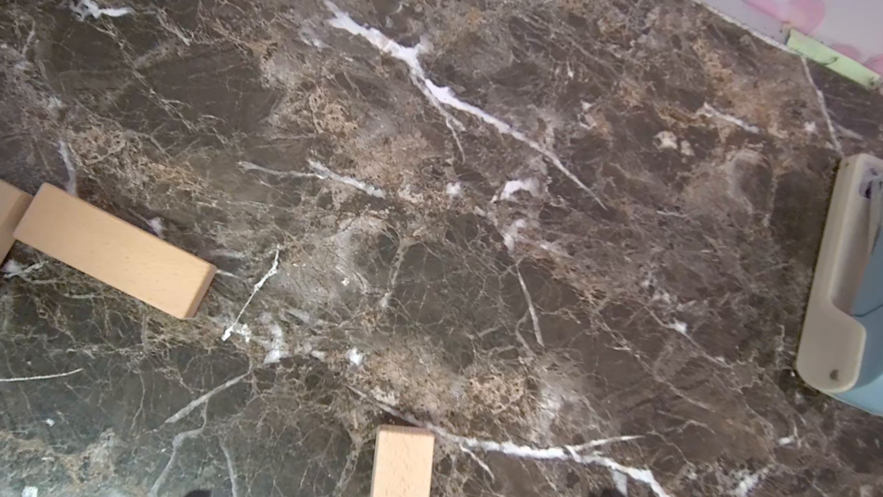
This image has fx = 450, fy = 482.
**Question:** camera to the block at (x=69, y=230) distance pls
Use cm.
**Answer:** 22.1 cm

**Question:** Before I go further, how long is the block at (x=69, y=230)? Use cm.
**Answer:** 9.3 cm

